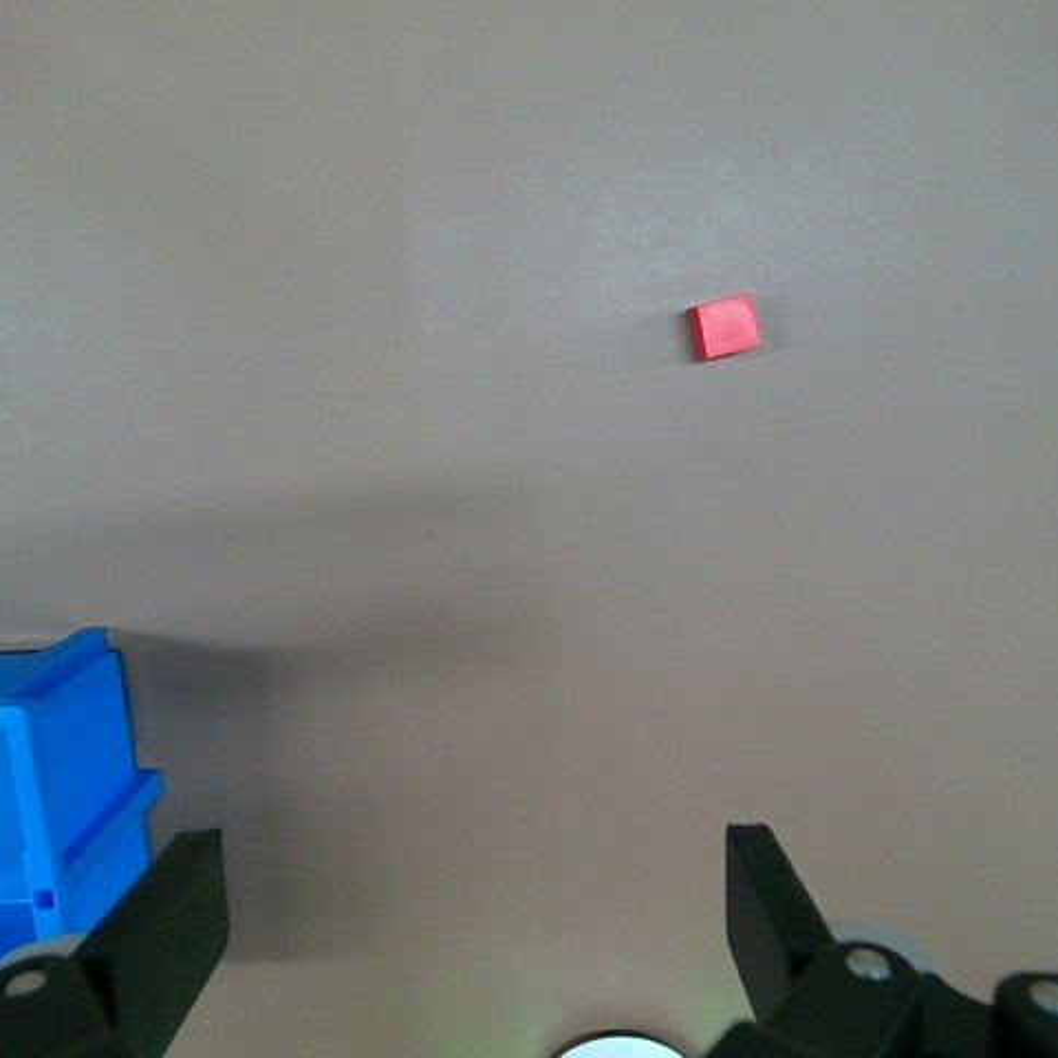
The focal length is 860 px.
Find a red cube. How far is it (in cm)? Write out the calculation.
Position in the image: (726, 325)
Edge pixels: (694, 333), (757, 320)
Size in the image = sqrt((757 - 694)**2 + (333 - 320)**2) = 64 px
Physical size ~ 4.1 cm
Depth = focal length * physical size / size in the image = 860 * 4.1 / 64 = 55.1 cm
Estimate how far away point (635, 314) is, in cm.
57.8
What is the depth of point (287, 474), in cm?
60.7
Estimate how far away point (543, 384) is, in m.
0.590
